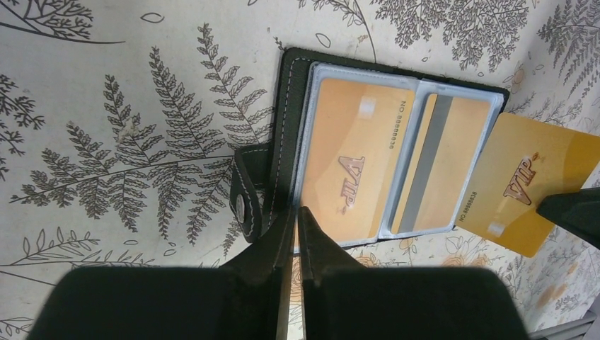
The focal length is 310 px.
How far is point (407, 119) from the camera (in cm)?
16.0
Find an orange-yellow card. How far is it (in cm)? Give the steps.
Position in the image: (538, 161)
Endpoints: (501, 244), (554, 126)
Size in the image = √((554 - 501)² + (244 - 126)²) = 129 px
True size ≈ 8.2 cm
Distance from the camera = focal length × true size / size in the image = 310 × 8.2 / 129 = 19.7 cm
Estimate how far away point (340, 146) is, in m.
0.146
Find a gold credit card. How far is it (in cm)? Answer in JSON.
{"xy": [363, 110], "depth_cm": 14.4}
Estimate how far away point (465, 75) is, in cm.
17.9
